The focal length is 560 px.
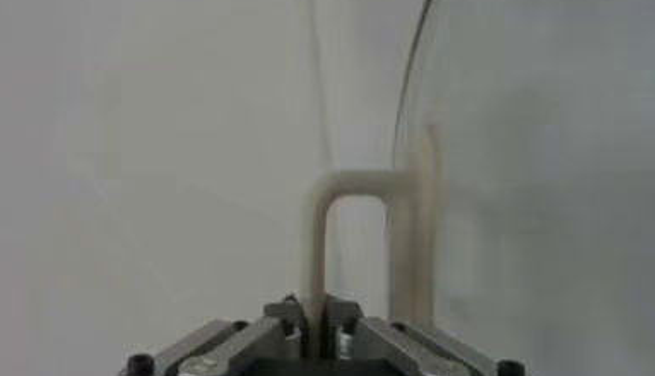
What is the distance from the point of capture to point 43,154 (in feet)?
1.84

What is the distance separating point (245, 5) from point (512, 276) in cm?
43.1

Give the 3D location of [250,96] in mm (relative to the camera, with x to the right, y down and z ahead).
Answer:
(-82, -97, 591)

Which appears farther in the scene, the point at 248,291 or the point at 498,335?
the point at 248,291

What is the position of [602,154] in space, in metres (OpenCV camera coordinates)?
(0.094, -0.012, 0.199)

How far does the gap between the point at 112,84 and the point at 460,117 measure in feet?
1.33

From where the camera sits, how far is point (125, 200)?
576 mm

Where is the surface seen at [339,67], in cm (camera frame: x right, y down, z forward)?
(1.0, -11.1, 51.8)

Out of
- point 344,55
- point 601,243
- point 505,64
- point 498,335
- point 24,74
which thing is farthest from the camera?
point 24,74

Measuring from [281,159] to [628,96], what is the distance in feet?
1.45

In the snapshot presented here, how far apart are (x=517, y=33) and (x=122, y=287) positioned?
0.48 m

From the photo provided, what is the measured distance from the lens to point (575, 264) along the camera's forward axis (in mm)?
222

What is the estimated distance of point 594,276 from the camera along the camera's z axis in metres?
0.21

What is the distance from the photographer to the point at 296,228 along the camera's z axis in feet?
1.98

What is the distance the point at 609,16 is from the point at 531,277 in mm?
116

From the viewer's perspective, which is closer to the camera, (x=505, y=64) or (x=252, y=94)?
(x=505, y=64)

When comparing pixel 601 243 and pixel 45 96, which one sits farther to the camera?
pixel 45 96

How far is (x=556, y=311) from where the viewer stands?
238 millimetres

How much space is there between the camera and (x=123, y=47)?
569 millimetres

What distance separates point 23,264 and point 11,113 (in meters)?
0.16

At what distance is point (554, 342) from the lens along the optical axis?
0.24 metres

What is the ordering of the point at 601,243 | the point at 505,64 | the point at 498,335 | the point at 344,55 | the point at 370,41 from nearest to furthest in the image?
the point at 601,243
the point at 505,64
the point at 498,335
the point at 370,41
the point at 344,55

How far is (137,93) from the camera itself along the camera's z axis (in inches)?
22.57
